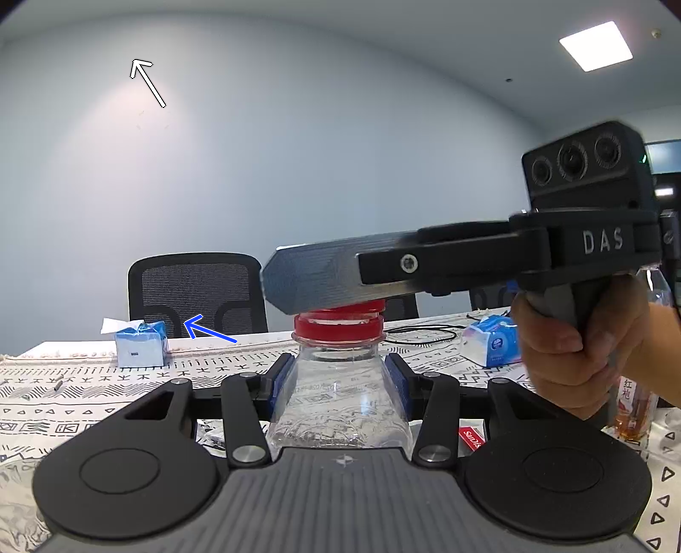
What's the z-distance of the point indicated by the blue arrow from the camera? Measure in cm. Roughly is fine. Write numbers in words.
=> Ninety-one centimetres.
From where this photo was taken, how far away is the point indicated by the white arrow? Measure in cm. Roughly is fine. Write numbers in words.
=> One hundred twenty-five centimetres.
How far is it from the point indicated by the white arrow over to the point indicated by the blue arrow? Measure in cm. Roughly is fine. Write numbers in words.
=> One hundred seventy-two centimetres.
